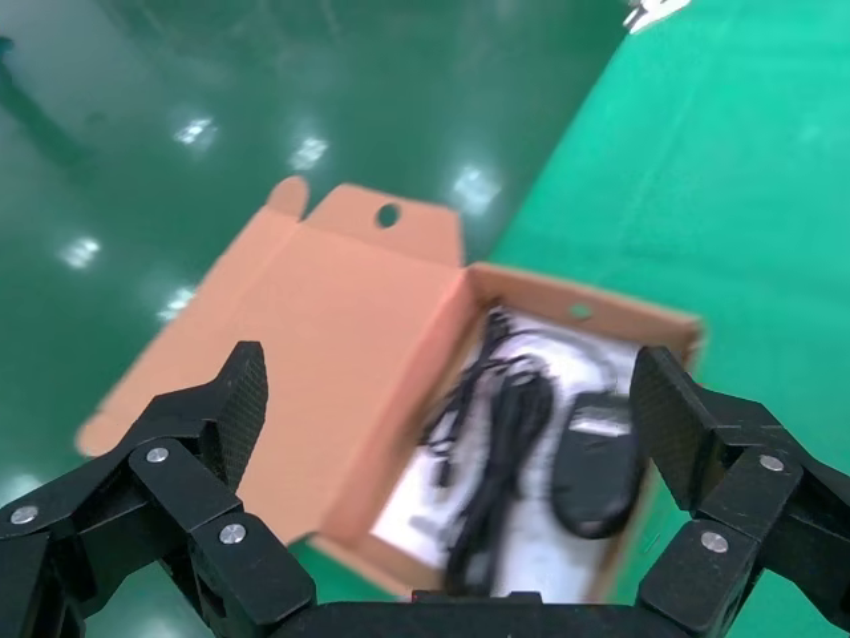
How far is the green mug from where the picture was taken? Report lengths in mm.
not found

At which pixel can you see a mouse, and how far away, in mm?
(596, 465), 350 millimetres

